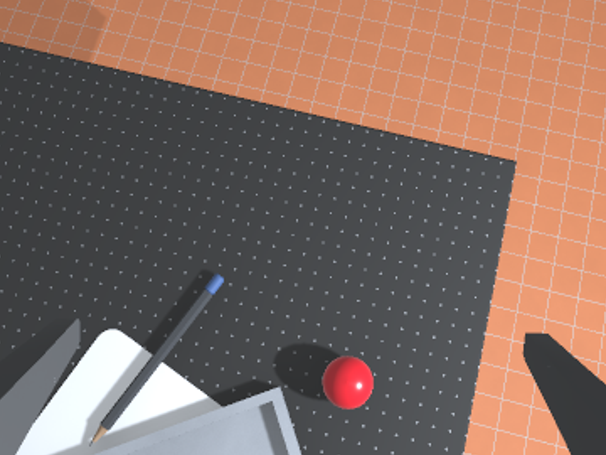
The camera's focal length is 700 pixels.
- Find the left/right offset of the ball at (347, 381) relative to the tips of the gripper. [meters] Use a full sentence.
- The sideways correction needed to align the end effector with the ball at (347, 381) is 0.022 meters to the right.
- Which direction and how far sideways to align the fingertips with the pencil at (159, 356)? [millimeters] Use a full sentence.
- Taken left-right from the claw, the pencil at (159, 356) is located 95 millimeters to the left.
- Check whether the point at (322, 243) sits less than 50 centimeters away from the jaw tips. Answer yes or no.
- Yes
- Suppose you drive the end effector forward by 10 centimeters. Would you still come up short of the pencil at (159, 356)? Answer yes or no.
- Yes
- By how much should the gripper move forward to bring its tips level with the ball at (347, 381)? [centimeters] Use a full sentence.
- The along-axis distance from the fingertips to the ball at (347, 381) works out to 23.4 centimeters.
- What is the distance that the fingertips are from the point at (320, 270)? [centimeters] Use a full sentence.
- From the fingertips, the distance to the point at (320, 270) comes to 31.3 centimeters.
